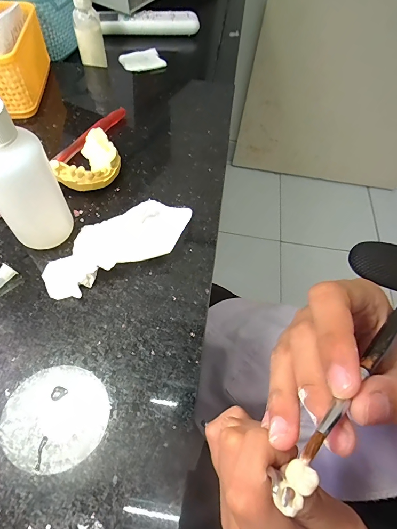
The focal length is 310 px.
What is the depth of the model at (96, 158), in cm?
29.5
